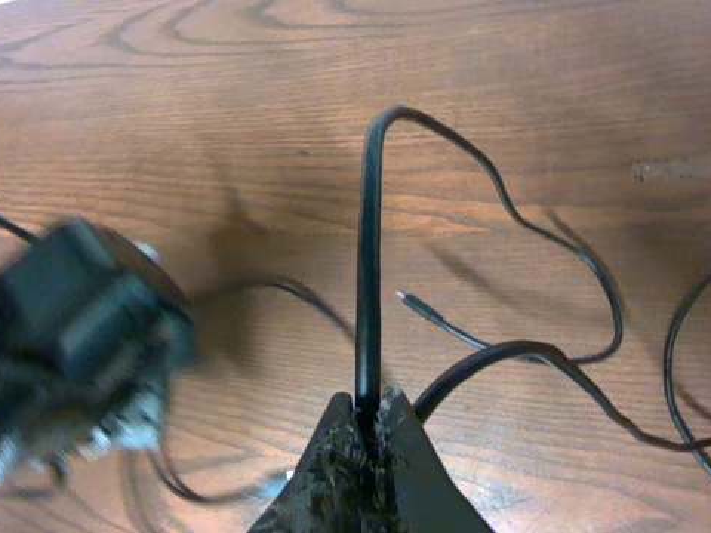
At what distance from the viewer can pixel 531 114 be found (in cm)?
37.7

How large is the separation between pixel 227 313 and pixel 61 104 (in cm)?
37.7

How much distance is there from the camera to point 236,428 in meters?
0.384

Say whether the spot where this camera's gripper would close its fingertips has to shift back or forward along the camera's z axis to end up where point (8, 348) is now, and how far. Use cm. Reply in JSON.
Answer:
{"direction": "forward", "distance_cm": 9.2}

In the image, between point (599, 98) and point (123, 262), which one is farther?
point (599, 98)

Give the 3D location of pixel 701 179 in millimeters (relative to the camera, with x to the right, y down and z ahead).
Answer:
(235, -59, 323)

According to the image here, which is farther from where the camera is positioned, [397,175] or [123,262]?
[397,175]

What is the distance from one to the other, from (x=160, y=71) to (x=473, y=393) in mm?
473

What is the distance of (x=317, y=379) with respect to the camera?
37.3 cm

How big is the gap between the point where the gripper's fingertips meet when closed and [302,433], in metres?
0.288

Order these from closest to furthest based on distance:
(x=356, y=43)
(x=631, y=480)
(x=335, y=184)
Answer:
1. (x=631, y=480)
2. (x=335, y=184)
3. (x=356, y=43)

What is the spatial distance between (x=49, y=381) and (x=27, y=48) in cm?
63.9

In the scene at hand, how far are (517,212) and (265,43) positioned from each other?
31.6 cm

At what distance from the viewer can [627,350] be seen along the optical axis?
0.310 m

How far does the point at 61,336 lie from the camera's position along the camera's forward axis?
192 millimetres

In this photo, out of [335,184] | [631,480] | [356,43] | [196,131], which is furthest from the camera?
[196,131]

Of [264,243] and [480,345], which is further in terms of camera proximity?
[264,243]

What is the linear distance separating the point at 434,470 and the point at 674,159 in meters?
0.357

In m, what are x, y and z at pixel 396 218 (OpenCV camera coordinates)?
(0.033, -0.039, 0.390)

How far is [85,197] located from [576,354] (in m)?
0.500

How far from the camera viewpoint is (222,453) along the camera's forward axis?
0.382 metres

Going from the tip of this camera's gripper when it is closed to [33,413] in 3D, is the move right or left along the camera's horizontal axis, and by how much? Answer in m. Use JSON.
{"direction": "left", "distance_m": 0.134}

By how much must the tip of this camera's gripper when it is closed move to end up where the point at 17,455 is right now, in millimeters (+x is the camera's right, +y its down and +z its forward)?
(-144, 46, 108)

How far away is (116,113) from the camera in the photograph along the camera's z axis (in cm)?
53.9

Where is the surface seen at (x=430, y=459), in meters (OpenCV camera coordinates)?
(0.010, 0.027, 0.067)

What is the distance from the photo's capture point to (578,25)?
38.4cm

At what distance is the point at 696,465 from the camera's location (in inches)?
11.09
